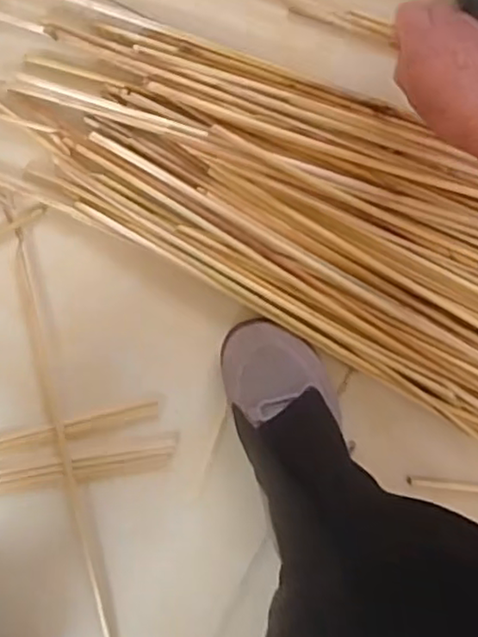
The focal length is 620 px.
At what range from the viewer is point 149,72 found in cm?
52.7

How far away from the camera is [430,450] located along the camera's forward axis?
2.107 ft

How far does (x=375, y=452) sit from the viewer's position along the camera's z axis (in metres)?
0.635

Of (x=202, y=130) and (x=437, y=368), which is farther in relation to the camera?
(x=437, y=368)

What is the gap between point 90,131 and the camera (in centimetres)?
53.9

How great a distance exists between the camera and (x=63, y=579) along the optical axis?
62.7 cm

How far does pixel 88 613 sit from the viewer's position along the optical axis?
2.084 feet

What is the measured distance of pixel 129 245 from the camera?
1.878 ft

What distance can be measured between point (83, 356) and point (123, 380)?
0.045 meters

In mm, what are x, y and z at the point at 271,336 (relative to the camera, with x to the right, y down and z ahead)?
(26, 13, 585)

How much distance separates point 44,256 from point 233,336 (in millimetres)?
192

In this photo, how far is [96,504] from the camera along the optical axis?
0.613 m

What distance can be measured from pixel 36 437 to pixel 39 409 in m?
0.028

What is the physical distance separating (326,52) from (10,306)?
385 mm

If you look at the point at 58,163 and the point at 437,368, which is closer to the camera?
the point at 58,163

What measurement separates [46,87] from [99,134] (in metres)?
0.066

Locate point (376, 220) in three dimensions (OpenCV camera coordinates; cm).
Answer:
(12.2, -9.2, 58.2)

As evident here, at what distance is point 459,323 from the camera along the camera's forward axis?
0.607m

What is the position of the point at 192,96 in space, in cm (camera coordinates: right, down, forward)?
(-4.3, -20.0, 53.5)

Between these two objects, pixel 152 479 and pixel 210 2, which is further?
pixel 152 479

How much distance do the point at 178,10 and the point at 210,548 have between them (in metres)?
0.511
